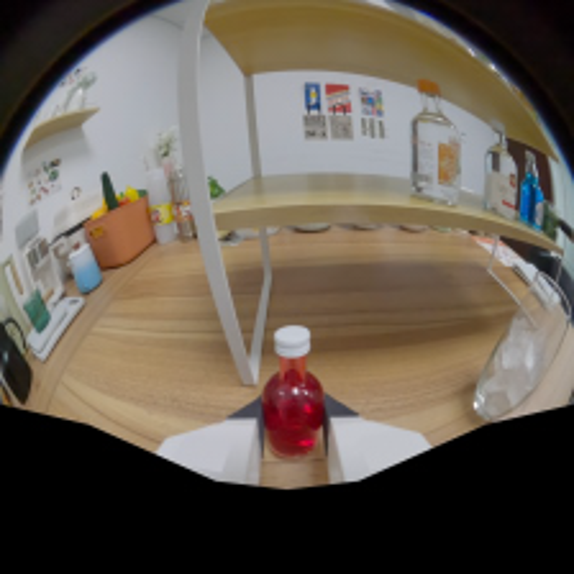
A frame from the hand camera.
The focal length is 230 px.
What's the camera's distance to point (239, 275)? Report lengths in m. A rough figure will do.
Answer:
around 0.37 meters
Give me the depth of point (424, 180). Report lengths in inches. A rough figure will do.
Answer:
around 4 inches
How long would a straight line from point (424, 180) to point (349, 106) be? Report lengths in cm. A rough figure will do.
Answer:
around 193 centimeters
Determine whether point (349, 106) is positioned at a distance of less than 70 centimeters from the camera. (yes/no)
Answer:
no
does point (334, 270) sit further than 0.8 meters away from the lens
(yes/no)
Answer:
no
